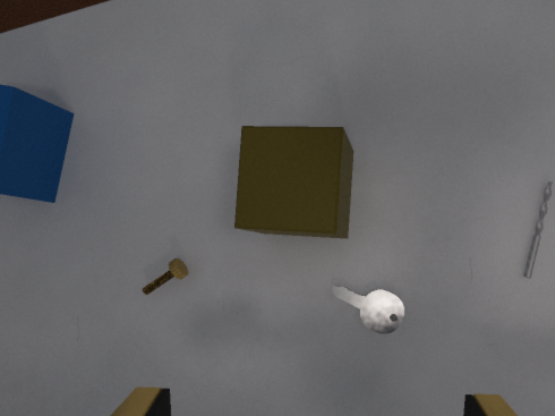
Given the gripper's current pointing direction, how far ahead of the fingertips is the bolt (centimeters)? Use a full sentence.
Answer:
Moving straight along its axis, the tool tip reaches the level of the bolt after 11.7 centimetres.
Looking at the wrist camera feed, what's the up/down separation between the bolt and the gripper's pointing line (centimeters)? Use a full sentence.
Answer:
In the gripper frame, the vertical correction needed to align with the bolt is 1.2 centimetres up.
Robot self-check: advance 5 centimetres in gripper direction; still short of the block at (x=7, y=142)?
Answer:
Yes
where's the drill bit from the tool tip, lateral vertical and depth
In centimeters, please. Use a full sentence.
Answer:
Measured from the fingertips in the gripper frame, the drill bit lies 11.1 centimetres to the right, 3.8 centimetres up and 9.7 centimetres forward.
How distant is the cube at (x=295, y=181) from the gripper fingertips (centimeters)? Use a full sentence.
Answer:
The distance separating the cube at (x=295, y=181) from the fingertips is 10.2 centimetres.
how much do we shift the wrist sideways to center the fingers on the bolt
In centimeters, please. Use a full sentence.
Answer:
To be in line with the bolt, the fingertips should slide 8.0 centimetres to the left.
After a 19 centimetres push forward along its pointing axis, is the end effector still shy of the key?
Answer:
No
